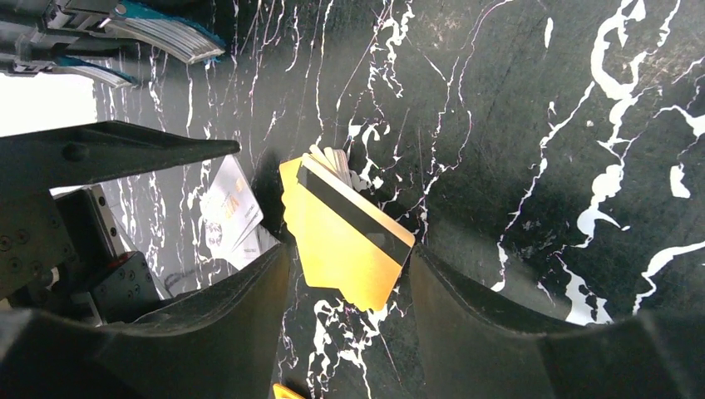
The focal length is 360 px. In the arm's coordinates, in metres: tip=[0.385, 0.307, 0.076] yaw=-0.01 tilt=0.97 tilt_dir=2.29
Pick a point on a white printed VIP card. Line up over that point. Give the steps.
White printed VIP card: pixel (231, 211)
Where the gripper would land: (425, 222)
Error right in the image ~ -0.166 m
Error up in the image ~ -0.018 m, after correcting for the viewing angle (in raw pixels, the point is above the landing spot)
Image right, in the arm's axes = (cos(yaw), sin(yaw)) = (cos(-0.01), sin(-0.01)) = (1.000, -0.010)
Image up, in the arm's axes = (-sin(yaw), cos(yaw)) = (0.010, 1.000)
Move = error right * image right + error up * image up = -0.166 * (1.000, -0.010) + (-0.018) * (0.010, 1.000) = (-0.166, -0.016) m
Target = tip + move = (0.385, 0.307) + (-0.166, -0.016) = (0.219, 0.291) m
Length of the move = sqrt((-0.166)**2 + (-0.016)**2) = 0.167 m
Lined up to begin with (within 0.02 m)? 0.167 >= 0.02, so no
